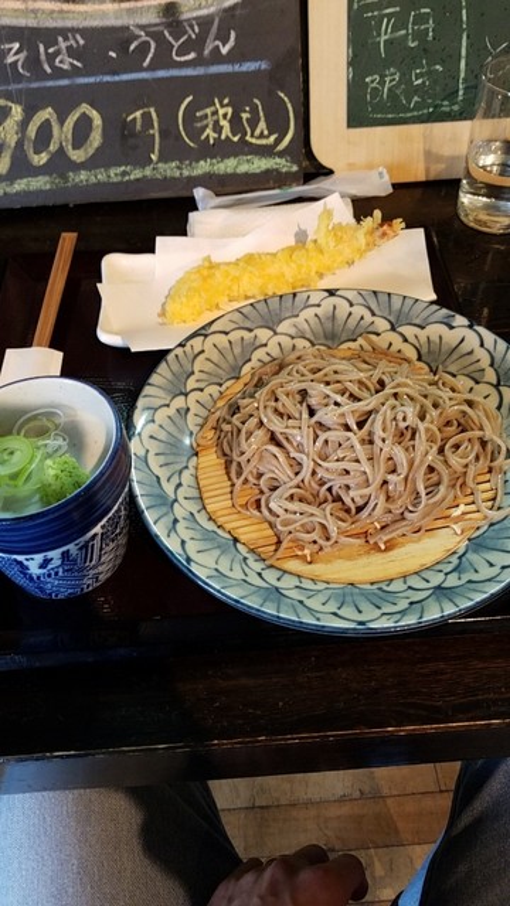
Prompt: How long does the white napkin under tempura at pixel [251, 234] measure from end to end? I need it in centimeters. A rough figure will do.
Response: 22cm

